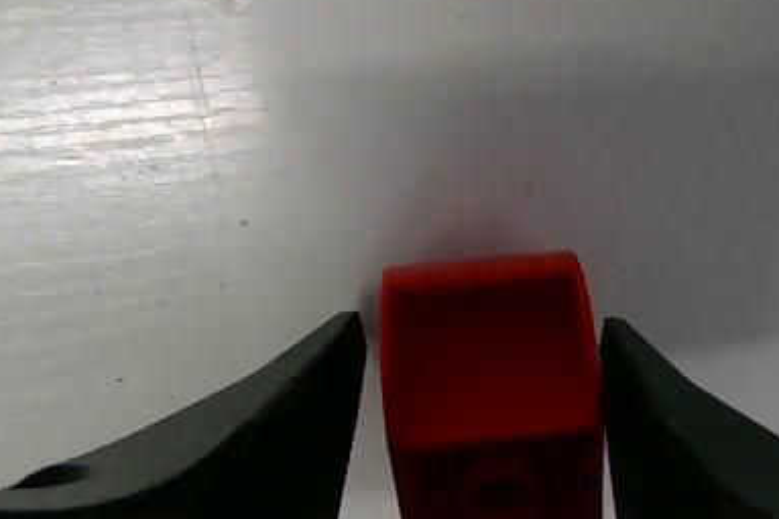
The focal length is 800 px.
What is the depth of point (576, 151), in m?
0.138
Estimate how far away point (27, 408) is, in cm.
15.3
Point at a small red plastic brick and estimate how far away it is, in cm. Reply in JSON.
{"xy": [489, 444], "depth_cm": 11.5}
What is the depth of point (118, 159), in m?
0.131
